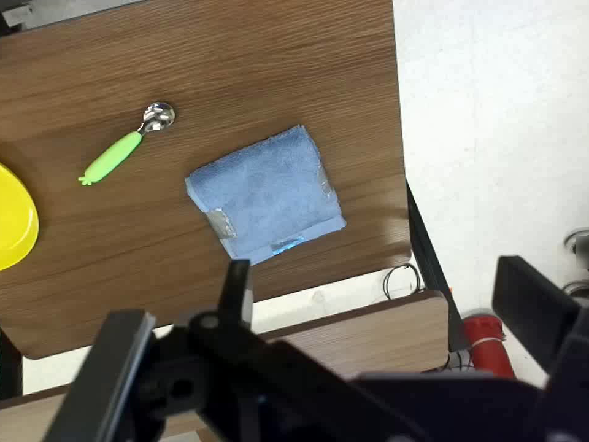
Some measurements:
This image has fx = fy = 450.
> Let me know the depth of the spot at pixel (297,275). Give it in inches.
Depth: 27.7in.
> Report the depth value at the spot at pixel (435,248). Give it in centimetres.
154.7cm, roughly.
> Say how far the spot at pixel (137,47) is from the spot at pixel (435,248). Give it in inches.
Roughly 50.2in in a straight line.
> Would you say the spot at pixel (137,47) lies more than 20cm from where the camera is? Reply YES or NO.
YES
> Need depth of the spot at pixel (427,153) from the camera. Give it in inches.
Estimated at 52.9in.
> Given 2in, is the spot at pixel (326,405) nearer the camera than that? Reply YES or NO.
NO
